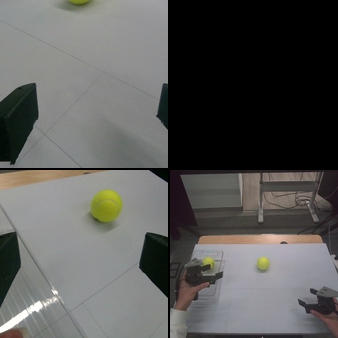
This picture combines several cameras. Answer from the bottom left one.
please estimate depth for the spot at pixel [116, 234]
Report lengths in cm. The spot at pixel [116, 234] is at a depth of 33.3 cm.
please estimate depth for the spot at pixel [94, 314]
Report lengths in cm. The spot at pixel [94, 314] is at a depth of 21.8 cm.
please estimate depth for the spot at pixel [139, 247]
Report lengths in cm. The spot at pixel [139, 247] is at a depth of 33.0 cm.
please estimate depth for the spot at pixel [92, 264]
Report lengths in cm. The spot at pixel [92, 264] is at a depth of 26.8 cm.
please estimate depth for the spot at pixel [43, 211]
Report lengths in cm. The spot at pixel [43, 211] is at a depth of 31.6 cm.
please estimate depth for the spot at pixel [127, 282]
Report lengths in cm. The spot at pixel [127, 282] is at a depth of 26.8 cm.
